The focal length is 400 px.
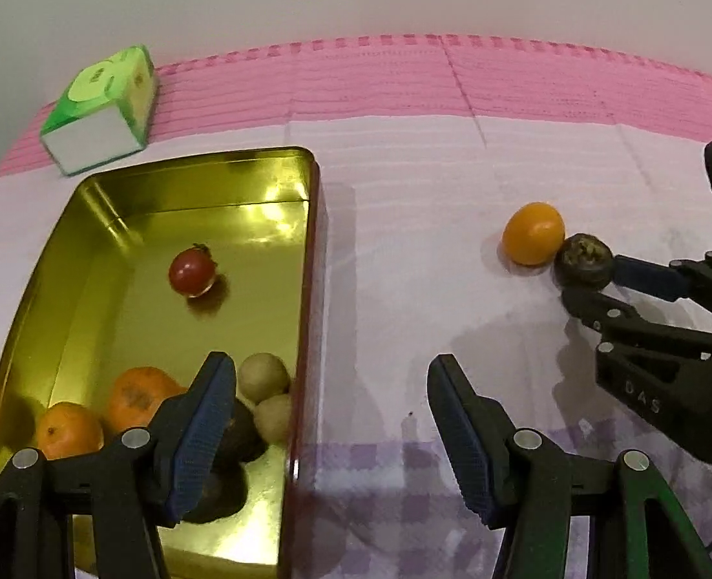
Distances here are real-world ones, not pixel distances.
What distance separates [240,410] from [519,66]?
0.40 metres

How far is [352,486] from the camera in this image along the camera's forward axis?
0.17m

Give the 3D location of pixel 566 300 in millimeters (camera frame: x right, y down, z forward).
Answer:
(120, 8, 205)

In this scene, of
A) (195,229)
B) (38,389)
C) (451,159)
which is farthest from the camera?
(451,159)

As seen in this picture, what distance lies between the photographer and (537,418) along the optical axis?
182mm

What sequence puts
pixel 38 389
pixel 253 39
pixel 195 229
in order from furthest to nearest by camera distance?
pixel 253 39, pixel 195 229, pixel 38 389

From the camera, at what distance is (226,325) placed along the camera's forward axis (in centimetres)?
21.9

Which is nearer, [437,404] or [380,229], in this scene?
[437,404]

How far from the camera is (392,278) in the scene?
230 mm

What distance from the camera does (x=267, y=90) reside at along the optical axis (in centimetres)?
34.6

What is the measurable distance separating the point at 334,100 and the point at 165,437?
0.32 metres

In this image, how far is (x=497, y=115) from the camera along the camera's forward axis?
30.3cm

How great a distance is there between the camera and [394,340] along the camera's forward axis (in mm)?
211

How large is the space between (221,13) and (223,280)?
0.33 meters

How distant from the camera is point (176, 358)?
210 mm

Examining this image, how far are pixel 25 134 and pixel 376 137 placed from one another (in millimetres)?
491

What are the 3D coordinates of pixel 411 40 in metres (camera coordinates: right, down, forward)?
(0.065, -0.271, 0.374)

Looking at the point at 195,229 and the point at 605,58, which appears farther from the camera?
the point at 605,58

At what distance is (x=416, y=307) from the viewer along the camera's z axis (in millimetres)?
220

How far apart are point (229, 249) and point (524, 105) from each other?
11.08 inches

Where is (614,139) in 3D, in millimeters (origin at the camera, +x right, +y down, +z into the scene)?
(235, -127, 283)

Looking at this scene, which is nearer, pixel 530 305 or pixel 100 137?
pixel 530 305

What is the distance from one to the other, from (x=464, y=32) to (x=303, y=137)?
0.25 m
